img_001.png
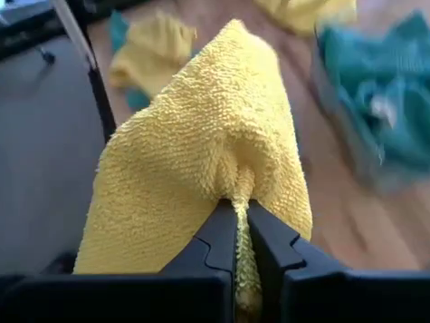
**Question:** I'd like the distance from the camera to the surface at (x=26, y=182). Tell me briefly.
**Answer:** Roughly 1457 mm from the viewpoint.

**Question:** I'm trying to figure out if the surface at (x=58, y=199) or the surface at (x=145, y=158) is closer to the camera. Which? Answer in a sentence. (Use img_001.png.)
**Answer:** The surface at (x=145, y=158) is nearer.

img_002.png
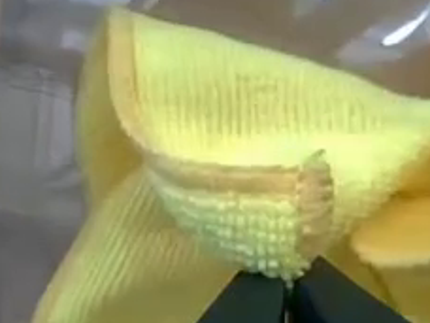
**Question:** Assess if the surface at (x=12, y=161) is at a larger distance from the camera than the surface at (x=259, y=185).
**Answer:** yep

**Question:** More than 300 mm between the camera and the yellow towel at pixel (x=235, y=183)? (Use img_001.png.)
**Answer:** nope

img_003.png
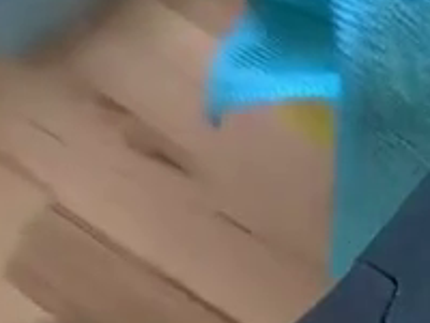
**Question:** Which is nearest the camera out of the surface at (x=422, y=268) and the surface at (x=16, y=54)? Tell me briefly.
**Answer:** the surface at (x=422, y=268)

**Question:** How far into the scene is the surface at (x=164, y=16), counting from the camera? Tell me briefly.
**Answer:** Maybe 296 mm.

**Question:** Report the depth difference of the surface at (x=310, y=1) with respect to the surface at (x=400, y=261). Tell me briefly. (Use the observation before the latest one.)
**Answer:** 48 mm farther.

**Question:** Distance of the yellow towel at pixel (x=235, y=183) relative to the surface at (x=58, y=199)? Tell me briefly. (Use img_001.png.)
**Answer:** approx 1513 mm

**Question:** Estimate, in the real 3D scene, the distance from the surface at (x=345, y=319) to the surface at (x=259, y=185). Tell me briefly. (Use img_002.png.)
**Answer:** About 28 mm.

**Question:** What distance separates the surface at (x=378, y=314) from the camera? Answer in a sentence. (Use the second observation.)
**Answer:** The surface at (x=378, y=314) sits about 77 mm away.

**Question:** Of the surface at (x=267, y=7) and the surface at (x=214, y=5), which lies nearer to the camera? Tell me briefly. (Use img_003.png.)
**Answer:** The surface at (x=267, y=7), I think.

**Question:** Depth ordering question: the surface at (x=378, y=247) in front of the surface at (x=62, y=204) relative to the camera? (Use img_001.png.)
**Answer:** yep

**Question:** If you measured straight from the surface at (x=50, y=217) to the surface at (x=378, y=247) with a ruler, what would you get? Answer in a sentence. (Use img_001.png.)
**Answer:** They're about 1409 mm apart.

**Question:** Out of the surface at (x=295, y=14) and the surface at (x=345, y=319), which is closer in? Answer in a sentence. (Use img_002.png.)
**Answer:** The nearer one is the surface at (x=345, y=319).

